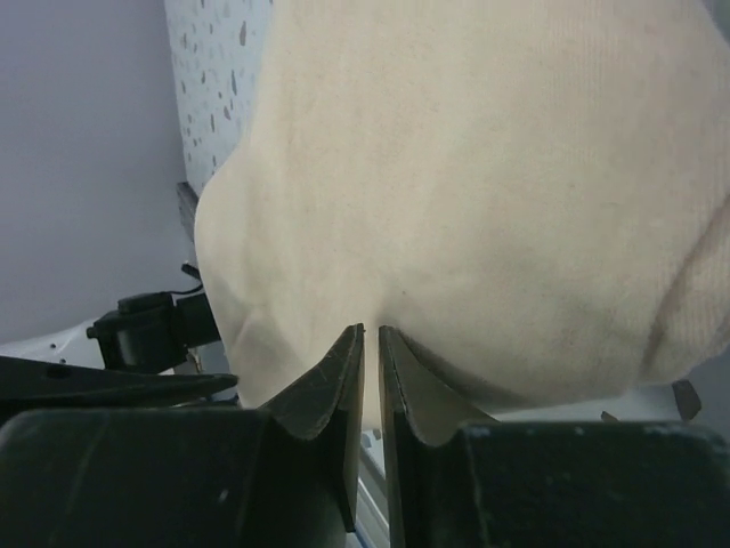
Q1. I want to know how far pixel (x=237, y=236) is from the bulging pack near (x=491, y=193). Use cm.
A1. Around 15.2cm, point to point.

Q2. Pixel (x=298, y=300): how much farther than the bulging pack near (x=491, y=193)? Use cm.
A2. About 8.9cm.

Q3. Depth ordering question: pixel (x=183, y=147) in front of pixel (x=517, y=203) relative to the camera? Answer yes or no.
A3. No.

